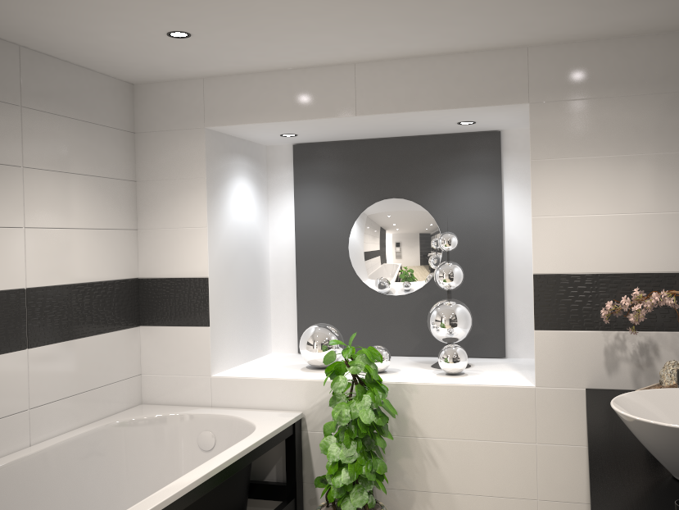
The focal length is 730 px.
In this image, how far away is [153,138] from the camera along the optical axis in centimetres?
421

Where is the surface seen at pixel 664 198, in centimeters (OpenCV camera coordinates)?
(153, -27, 335)

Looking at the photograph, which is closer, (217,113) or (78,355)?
(78,355)

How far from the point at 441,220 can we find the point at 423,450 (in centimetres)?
146

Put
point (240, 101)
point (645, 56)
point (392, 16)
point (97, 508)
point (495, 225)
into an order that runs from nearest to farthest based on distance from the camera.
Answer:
point (392, 16)
point (645, 56)
point (97, 508)
point (240, 101)
point (495, 225)

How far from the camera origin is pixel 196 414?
399 centimetres

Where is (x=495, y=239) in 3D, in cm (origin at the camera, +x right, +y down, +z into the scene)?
(95, -10, 441)

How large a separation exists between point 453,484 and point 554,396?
696 mm

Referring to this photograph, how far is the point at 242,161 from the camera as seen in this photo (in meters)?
4.56

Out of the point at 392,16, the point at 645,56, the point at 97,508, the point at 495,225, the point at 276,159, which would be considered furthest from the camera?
the point at 276,159

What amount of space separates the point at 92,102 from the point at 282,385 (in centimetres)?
182

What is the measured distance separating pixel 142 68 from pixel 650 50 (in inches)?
101

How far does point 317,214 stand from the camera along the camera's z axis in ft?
15.7

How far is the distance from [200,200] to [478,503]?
7.25 ft

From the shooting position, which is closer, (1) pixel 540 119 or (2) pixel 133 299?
(1) pixel 540 119

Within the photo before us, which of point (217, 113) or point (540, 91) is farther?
point (217, 113)

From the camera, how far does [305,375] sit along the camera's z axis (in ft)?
13.4

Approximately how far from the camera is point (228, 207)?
4.37m

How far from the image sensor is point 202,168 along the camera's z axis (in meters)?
4.11

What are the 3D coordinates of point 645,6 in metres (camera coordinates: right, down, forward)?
(1.26, -1.03, 2.95)

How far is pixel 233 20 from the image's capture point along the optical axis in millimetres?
3066

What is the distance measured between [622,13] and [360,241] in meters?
2.15

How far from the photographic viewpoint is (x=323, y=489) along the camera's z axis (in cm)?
393
